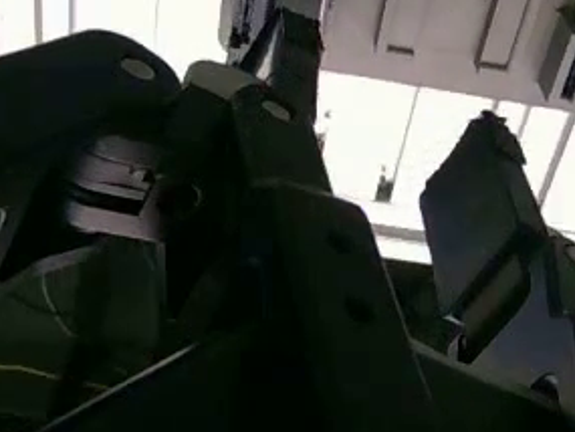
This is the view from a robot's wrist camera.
The surface at (392,378) is at a depth of 0.075 metres.
Measured from the camera, the surface at (358,287) is 0.084 metres away.
In the comparison between the surface at (295,37) and the surface at (182,51), the closer to the camera is the surface at (295,37).
